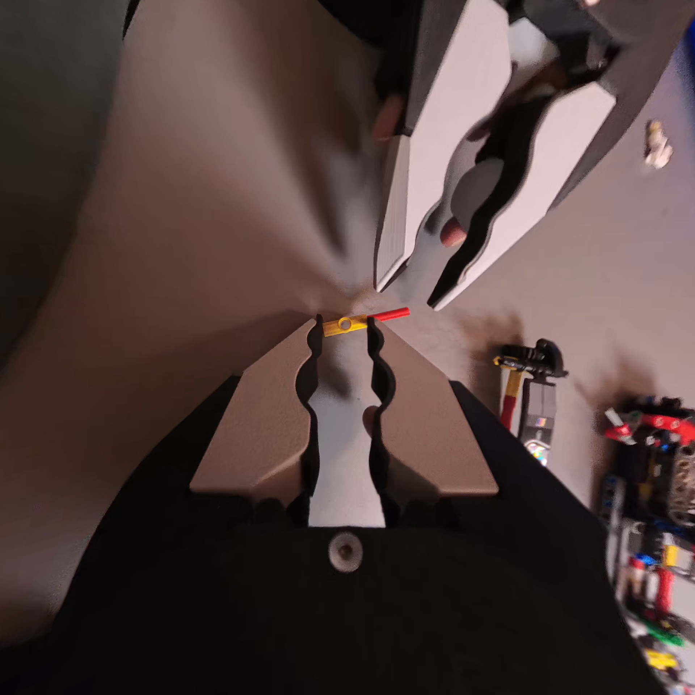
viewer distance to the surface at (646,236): 24.5 cm
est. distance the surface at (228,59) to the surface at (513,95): 14.4 cm
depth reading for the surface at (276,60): 16.1 cm
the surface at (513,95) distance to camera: 12.8 cm
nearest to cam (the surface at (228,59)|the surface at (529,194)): the surface at (529,194)
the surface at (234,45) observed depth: 15.5 cm
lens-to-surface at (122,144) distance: 13.7 cm
